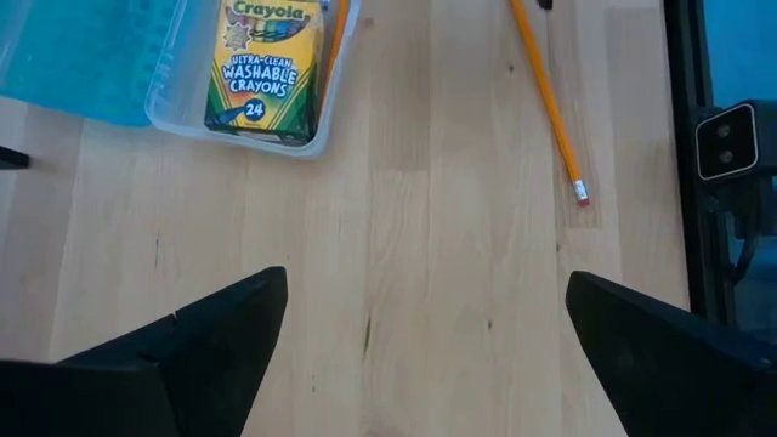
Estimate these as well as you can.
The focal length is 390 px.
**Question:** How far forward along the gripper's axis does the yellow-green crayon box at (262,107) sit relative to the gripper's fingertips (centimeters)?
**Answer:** Looks like 18.7 centimeters.

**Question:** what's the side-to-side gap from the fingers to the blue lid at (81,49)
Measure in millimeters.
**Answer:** 261 millimeters left.

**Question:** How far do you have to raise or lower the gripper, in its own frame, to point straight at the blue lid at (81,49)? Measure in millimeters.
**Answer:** Move 80 millimeters up.

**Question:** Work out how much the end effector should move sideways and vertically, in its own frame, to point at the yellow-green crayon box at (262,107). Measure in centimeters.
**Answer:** You'd move 10.1 centimeters left and 3.8 centimeters up.

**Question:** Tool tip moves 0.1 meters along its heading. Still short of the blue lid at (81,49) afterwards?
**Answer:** Yes

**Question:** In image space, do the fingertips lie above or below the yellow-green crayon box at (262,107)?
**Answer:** In the image, the fingertips are below the yellow-green crayon box at (262,107).

